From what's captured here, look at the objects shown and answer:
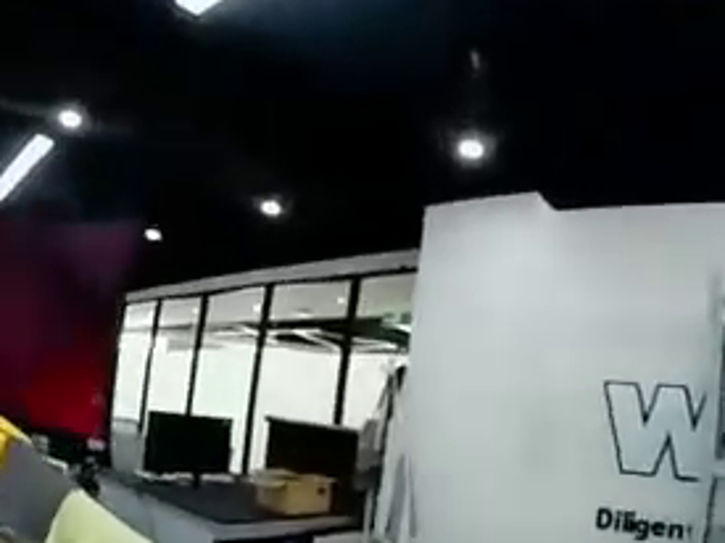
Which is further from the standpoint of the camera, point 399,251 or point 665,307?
point 399,251

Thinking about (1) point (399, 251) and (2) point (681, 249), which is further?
(1) point (399, 251)

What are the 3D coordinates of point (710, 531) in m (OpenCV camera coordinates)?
(1.569, 1.106, 1.950)

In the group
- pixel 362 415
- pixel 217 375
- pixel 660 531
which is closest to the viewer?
pixel 660 531

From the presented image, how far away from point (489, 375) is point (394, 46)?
177.3 centimetres

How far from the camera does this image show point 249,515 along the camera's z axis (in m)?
2.418

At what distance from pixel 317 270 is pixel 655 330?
292.5cm

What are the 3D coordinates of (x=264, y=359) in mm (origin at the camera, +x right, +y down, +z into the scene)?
(-872, 771, 4888)

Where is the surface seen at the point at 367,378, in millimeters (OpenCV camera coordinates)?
(39, 804, 4156)

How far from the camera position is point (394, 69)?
2750mm

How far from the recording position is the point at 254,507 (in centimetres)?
261.0

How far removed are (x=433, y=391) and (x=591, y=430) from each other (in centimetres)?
89.5

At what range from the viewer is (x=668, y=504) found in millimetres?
2200

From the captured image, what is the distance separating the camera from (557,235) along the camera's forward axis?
2.983 metres

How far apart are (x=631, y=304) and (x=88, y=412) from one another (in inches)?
102.62

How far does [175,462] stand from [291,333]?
6.510 ft

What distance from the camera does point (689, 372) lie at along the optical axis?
92.81 inches

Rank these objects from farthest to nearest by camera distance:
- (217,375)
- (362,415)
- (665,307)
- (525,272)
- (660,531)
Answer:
(217,375) > (362,415) > (525,272) > (665,307) > (660,531)

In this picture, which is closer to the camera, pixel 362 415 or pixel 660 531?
pixel 660 531

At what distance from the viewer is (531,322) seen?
2866 millimetres

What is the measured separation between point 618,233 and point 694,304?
0.581 meters

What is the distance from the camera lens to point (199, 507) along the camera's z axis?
244.9 cm

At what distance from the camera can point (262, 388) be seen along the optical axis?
188.58 inches
